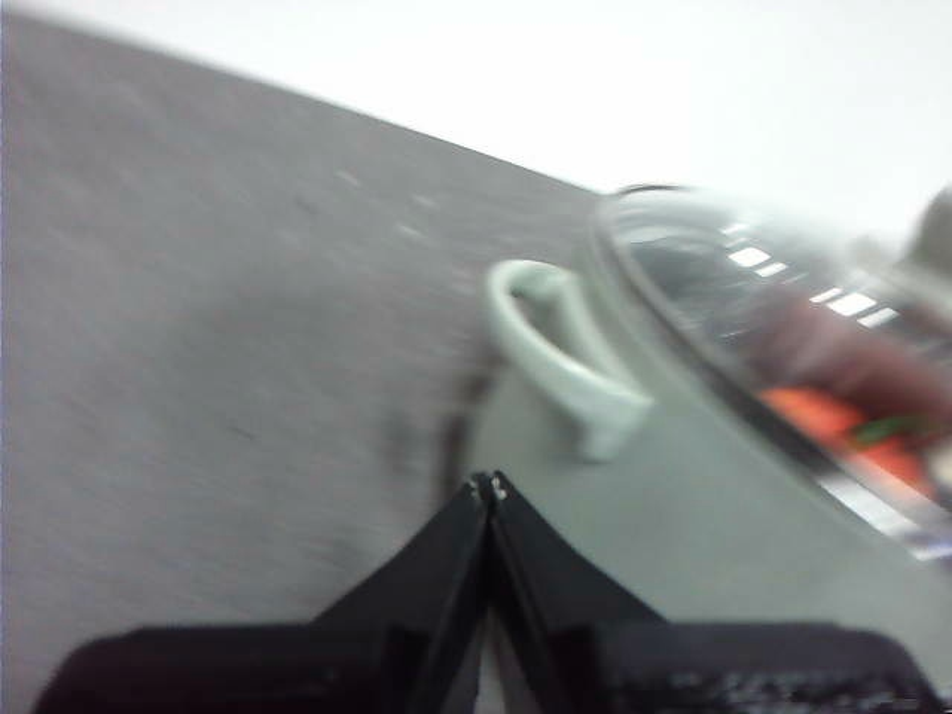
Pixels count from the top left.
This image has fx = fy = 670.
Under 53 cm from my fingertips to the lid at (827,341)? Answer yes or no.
yes
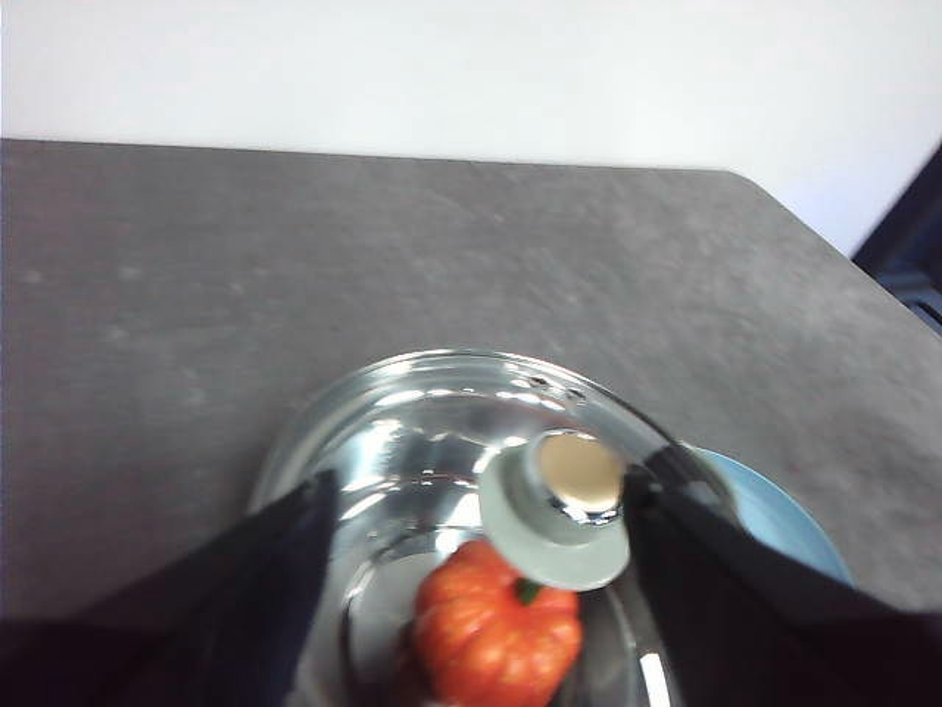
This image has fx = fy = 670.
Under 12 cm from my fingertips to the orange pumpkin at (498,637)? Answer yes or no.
no
